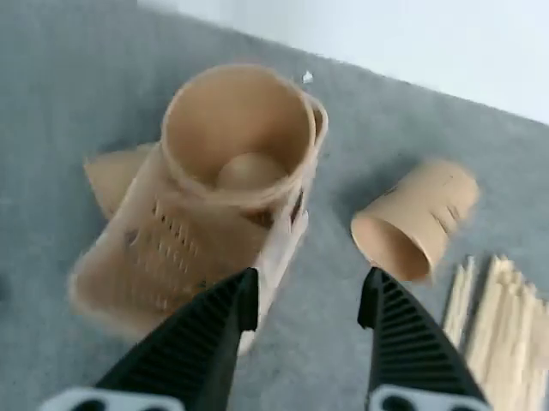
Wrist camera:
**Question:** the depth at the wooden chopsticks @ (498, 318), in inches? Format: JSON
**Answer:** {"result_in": 12.4}

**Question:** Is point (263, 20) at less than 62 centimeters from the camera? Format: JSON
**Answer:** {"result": true}

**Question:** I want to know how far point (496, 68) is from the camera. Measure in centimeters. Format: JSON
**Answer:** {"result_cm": 34.8}

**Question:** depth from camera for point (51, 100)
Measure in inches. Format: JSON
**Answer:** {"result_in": 15.4}

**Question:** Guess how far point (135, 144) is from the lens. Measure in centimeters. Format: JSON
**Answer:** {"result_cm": 37.3}

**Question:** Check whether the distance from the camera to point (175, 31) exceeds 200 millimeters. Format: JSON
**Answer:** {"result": true}

